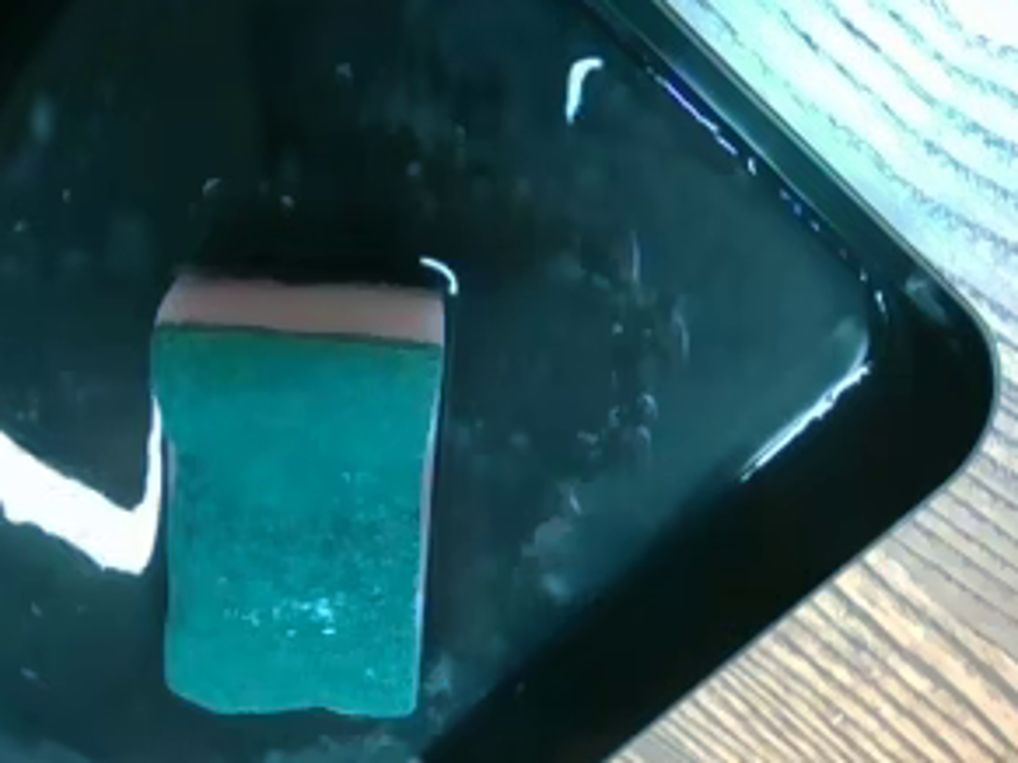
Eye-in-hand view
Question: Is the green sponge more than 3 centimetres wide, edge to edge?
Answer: Yes

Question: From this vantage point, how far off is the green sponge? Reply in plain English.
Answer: Estimated at 21.1 centimetres.

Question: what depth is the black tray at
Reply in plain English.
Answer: 21.3 centimetres, roughly.

